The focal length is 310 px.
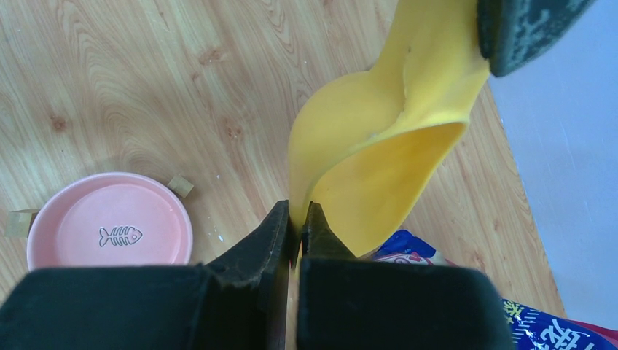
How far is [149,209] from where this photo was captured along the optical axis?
0.309 metres

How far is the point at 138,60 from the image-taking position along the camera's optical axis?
33.6 centimetres

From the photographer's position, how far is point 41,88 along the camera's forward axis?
0.999ft

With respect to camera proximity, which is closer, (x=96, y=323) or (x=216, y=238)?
(x=96, y=323)

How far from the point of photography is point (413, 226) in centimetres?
45.6

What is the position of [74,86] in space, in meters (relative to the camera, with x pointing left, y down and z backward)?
(0.235, -0.088, -0.314)

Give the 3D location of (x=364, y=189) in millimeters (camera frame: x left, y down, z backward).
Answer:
(-28, 8, -148)

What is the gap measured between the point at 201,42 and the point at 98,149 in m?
0.162

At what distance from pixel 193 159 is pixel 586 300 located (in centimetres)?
67.0

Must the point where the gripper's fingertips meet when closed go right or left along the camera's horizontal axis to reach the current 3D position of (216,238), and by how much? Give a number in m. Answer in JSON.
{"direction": "left", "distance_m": 0.096}

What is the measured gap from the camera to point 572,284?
1.765 feet

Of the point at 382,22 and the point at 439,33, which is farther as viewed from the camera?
the point at 382,22

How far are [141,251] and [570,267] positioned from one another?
0.658 meters

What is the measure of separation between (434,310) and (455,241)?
20.15 inches

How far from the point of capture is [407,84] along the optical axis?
0.252 feet

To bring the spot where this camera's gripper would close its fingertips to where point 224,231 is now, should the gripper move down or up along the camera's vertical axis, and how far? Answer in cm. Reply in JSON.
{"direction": "down", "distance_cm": 4.9}

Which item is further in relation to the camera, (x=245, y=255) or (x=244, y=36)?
(x=244, y=36)

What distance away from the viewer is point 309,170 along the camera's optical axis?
0.097 m

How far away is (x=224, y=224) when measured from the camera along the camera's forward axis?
0.361 metres

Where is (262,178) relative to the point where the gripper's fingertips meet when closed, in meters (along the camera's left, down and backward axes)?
(0.046, -0.012, -0.230)

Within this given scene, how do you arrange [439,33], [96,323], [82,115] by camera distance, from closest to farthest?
1. [96,323]
2. [439,33]
3. [82,115]

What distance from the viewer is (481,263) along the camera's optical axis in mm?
500

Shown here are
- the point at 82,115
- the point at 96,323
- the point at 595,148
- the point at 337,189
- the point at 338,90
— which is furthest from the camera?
the point at 595,148

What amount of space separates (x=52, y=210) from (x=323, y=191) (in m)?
0.253

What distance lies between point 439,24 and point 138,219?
31.7 cm

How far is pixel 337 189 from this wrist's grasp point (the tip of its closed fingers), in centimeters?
2.4

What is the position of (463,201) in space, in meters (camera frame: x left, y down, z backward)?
(-0.249, 0.045, -0.492)
